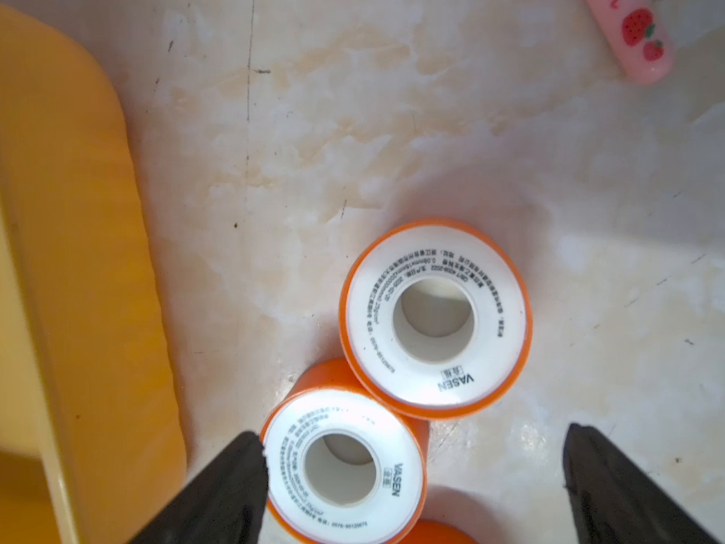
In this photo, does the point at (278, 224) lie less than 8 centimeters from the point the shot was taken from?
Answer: no
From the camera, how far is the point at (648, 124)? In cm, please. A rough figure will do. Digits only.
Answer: 13
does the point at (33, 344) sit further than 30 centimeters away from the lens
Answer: no
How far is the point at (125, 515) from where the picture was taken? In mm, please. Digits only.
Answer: 164
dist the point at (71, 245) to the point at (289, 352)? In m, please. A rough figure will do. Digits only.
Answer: 0.09
